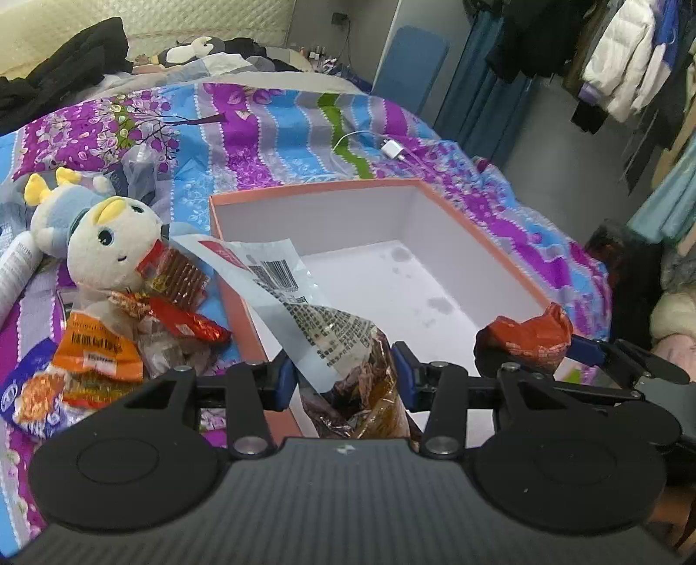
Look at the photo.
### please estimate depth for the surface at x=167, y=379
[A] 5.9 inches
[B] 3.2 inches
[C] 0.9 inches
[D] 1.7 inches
[B] 3.2 inches

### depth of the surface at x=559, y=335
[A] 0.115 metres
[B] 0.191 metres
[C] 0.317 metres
[B] 0.191 metres

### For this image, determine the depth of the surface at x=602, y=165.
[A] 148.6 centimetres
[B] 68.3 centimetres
[A] 148.6 centimetres

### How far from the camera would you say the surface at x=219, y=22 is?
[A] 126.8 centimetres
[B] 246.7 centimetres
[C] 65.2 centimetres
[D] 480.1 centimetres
[A] 126.8 centimetres

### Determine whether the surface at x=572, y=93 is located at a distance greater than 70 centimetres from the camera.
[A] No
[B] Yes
[B] Yes

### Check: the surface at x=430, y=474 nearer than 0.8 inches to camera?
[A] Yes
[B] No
[B] No

